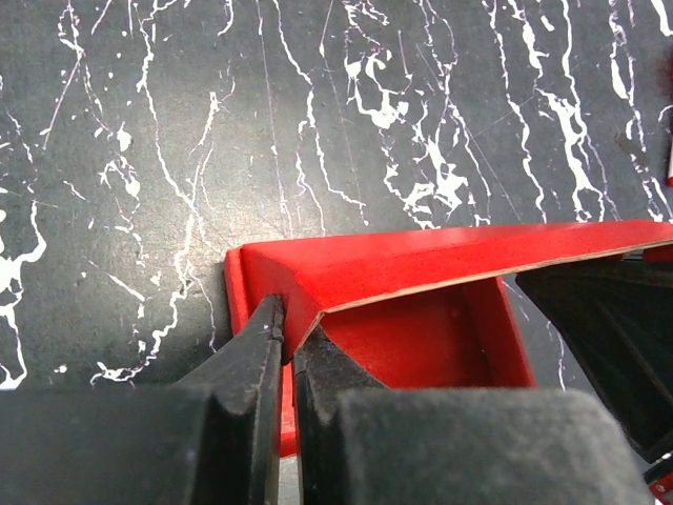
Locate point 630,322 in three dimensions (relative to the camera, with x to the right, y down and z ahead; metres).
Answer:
(0.098, 0.023, 0.160)

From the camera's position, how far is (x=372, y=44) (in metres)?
0.25

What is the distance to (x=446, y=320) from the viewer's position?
23.8 cm

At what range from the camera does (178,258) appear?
19.8cm

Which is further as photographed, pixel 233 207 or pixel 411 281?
pixel 233 207

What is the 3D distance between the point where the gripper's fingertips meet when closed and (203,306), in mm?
67

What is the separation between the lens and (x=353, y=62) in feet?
0.81

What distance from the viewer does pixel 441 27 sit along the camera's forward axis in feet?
0.89

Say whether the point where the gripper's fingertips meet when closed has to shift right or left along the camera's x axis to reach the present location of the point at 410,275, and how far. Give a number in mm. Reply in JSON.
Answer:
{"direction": "right", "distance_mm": 35}

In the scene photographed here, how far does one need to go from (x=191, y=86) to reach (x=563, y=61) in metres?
0.24

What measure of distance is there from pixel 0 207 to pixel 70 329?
2.27 inches

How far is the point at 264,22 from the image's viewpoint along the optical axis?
0.23 metres

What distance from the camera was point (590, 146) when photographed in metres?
0.30

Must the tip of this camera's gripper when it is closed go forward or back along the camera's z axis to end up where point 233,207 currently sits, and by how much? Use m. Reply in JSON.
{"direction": "forward", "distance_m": 0.062}

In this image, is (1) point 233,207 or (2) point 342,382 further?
(1) point 233,207

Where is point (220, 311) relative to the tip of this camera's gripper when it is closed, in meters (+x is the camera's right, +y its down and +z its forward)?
(-0.036, 0.008, 0.053)

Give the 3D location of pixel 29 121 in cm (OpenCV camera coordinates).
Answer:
(-13.0, -5.6, 18.1)

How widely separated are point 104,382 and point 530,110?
0.910ft

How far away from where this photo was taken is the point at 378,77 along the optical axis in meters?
0.25

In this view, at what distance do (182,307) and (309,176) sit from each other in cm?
8.9

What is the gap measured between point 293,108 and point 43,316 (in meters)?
0.15

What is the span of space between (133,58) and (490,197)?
0.20m

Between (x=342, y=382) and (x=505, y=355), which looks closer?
(x=342, y=382)

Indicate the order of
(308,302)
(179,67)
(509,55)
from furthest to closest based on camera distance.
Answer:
(509,55)
(179,67)
(308,302)

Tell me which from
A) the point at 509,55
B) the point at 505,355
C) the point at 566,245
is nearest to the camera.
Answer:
the point at 566,245

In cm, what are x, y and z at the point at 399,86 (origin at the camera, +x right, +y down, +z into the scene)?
(3.4, -9.1, 25.4)

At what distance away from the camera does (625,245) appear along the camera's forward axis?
137mm
